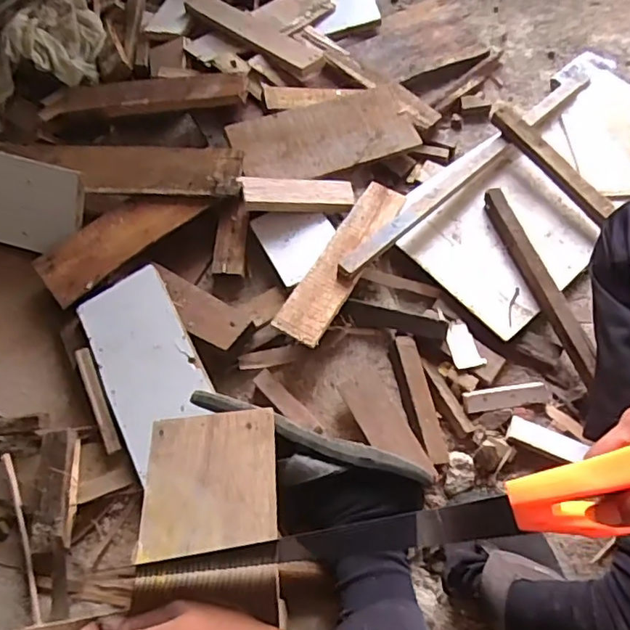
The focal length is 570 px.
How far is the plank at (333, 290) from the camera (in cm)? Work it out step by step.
Opposite edges: (390, 189), (291, 338)
Physical span ≈ 24.8 cm
Span in pixels = √((390 - 291)² + (338 - 189)²) = 179 px
Depth = focal length · physical span / span in pixels = 570 · 24.8 / 179 = 79.0 cm
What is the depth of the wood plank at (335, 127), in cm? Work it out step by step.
Opposite edges: (241, 166), (413, 123)
Physical span ≈ 28.1 cm
Span in pixels = √((413 - 241)² + (166 - 123)²) = 177 px
Depth = focal length · physical span / span in pixels = 570 · 28.1 / 177 = 90.5 cm
